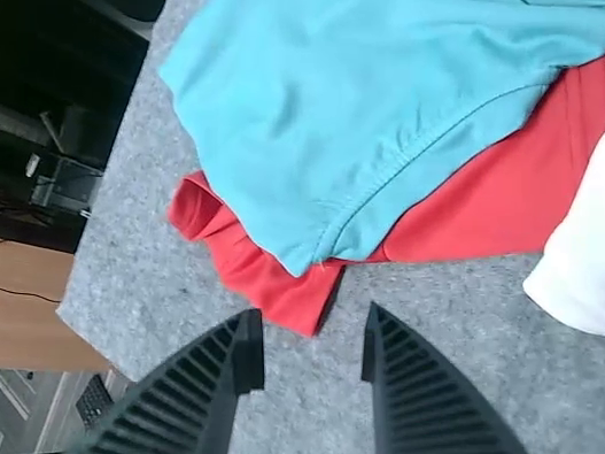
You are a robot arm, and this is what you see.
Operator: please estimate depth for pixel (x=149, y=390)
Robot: The range from the camera to pixel (x=149, y=390) is 3.9 inches.
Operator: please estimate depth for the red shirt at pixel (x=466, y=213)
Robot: The range from the camera to the red shirt at pixel (x=466, y=213) is 9.7 inches.
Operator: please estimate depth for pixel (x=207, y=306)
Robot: The range from the camera to pixel (x=207, y=306) is 13.6 inches.
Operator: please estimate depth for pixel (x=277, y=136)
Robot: The range from the camera to pixel (x=277, y=136) is 11.5 inches.
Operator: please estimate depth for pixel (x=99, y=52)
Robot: The range from the camera to pixel (x=99, y=52) is 39.6 inches.
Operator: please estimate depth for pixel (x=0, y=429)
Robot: The range from the camera to pixel (x=0, y=429) is 67.8 inches.
